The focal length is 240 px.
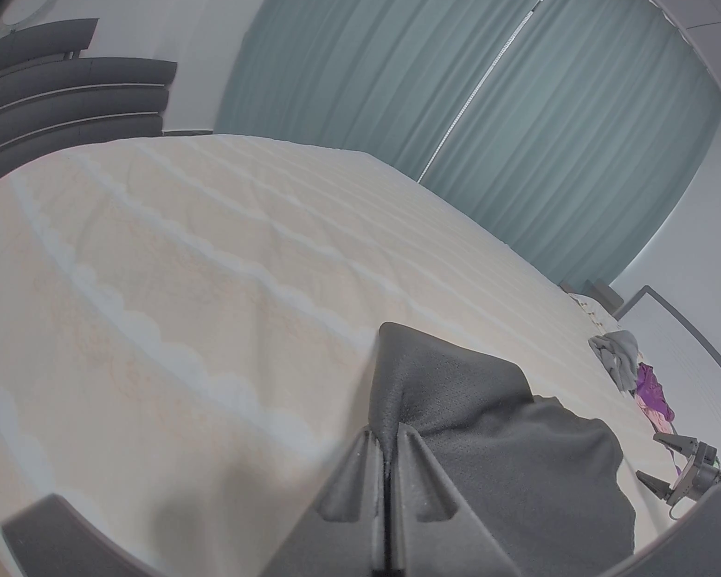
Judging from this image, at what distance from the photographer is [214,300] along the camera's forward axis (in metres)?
0.127

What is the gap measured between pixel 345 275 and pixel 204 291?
11.0cm

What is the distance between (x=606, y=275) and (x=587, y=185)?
0.762 m

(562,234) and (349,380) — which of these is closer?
(349,380)

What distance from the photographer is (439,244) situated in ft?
1.356

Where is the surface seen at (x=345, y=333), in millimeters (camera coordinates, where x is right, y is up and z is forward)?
(-10, -29, 155)

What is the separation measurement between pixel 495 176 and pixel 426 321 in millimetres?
1521

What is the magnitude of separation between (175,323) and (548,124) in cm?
182.2

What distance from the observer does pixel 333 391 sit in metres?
0.119

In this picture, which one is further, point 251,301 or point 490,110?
point 490,110

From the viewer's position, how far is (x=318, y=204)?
0.303 meters

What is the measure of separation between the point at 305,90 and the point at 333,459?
1930 millimetres

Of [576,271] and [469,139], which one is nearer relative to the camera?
[469,139]

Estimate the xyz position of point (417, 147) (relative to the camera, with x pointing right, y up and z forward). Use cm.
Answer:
(33.6, 88.3, 135.5)

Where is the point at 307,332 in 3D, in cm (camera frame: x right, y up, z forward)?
(-3.2, -2.6, 14.1)

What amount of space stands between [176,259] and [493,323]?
0.328 m

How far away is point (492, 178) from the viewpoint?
1.305 meters

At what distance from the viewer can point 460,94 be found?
3.691 ft

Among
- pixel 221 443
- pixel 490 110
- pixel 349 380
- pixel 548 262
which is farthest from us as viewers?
pixel 548 262

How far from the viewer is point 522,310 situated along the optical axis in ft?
1.269

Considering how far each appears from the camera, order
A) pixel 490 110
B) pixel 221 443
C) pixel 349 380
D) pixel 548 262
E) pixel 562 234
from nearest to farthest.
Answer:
pixel 221 443, pixel 349 380, pixel 490 110, pixel 562 234, pixel 548 262

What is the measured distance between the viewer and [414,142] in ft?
4.425

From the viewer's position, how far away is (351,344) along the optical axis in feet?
0.492
